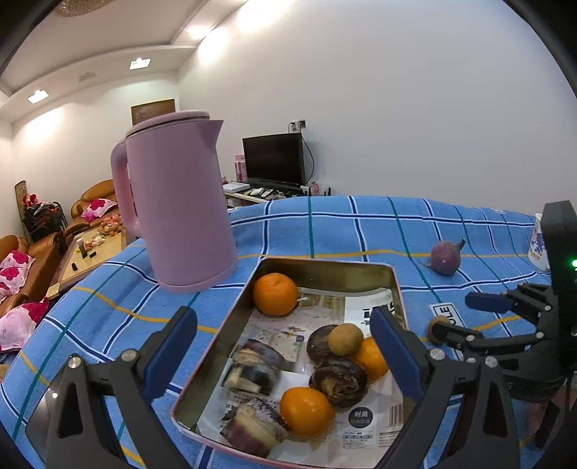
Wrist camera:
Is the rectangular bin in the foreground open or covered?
The bin is open at the top.

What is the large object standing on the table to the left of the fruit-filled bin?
A pinkish-purple pitcher

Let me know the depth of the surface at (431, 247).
30.6 cm

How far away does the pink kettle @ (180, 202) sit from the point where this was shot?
23.3 cm

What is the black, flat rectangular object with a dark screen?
A computer monitor

